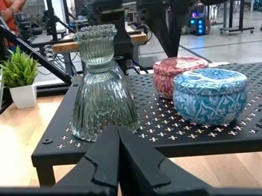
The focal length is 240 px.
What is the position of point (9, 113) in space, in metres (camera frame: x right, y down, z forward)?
(-0.334, 0.043, 0.626)

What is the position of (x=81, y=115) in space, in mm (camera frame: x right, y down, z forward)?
(-45, 15, 213)

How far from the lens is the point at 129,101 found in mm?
219

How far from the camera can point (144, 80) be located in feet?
1.157

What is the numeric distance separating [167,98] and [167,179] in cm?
22.5

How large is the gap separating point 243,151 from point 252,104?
7.1 centimetres

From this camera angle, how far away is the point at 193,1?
330 mm

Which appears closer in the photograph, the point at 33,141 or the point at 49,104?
the point at 33,141

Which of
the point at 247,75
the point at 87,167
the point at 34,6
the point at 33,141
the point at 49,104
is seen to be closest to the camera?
the point at 87,167

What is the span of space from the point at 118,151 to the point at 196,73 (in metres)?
0.175

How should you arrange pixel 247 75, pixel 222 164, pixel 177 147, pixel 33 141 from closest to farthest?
pixel 177 147 → pixel 247 75 → pixel 222 164 → pixel 33 141

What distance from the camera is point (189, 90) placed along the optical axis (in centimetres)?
21.2

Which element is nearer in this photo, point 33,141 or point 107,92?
point 107,92

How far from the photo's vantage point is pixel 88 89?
0.211 m

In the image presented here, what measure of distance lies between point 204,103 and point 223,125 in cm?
2.9

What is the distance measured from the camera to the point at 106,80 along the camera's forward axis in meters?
0.210

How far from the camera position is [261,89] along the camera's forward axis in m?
0.285

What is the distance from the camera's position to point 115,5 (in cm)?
34.0

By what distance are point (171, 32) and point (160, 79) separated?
99 mm

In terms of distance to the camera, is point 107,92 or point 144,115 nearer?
point 107,92

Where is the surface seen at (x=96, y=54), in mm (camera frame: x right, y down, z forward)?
(-30, -37, 202)

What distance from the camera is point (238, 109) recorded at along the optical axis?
0.686ft

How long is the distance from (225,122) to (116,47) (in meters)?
0.529
